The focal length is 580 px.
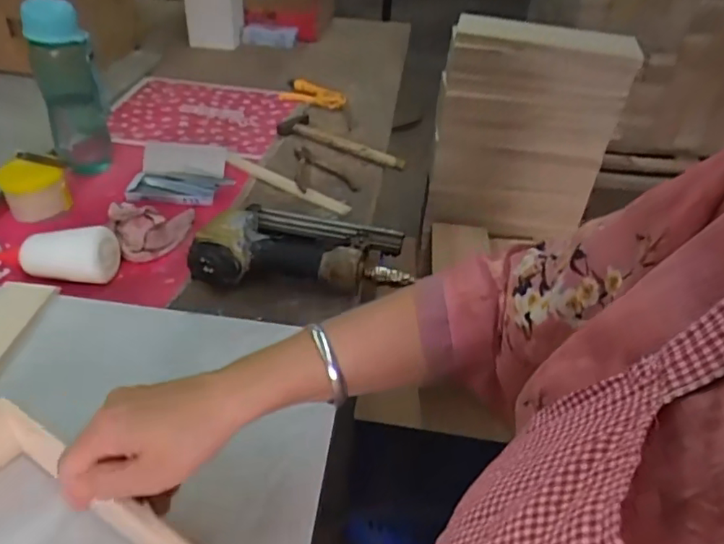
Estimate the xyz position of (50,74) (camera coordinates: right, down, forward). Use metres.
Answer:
(-0.426, -0.270, 0.792)

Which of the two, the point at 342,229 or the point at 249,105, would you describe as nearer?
the point at 342,229

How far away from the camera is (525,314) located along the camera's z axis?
1.190 feet

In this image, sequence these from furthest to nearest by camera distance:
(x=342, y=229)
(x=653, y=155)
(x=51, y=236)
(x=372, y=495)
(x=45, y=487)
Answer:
(x=653, y=155) → (x=372, y=495) → (x=342, y=229) → (x=51, y=236) → (x=45, y=487)

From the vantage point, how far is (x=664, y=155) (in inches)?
93.51

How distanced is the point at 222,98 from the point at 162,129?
0.560ft

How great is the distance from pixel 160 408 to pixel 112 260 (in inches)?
14.89

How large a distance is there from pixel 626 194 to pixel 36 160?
2173 mm

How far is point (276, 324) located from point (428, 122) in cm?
215.5

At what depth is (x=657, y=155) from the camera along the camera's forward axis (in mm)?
2361

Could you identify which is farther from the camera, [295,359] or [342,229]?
[342,229]

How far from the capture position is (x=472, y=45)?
2.970 feet

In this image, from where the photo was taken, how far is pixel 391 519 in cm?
103.5

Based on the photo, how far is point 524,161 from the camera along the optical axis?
3.279 ft

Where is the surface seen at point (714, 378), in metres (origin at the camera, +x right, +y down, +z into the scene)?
(0.131, 0.040, 0.215)

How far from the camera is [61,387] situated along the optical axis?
1.832ft

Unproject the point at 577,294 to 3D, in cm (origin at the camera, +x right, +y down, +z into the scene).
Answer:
(12.5, 1.3, 33.5)

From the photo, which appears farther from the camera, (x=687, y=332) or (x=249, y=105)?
(x=249, y=105)

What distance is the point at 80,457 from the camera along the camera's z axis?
0.376m

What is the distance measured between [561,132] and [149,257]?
0.681 m

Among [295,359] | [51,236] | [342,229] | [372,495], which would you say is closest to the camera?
[295,359]

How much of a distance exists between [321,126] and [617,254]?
80.3 cm

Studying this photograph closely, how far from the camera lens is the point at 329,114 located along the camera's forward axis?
1110 millimetres
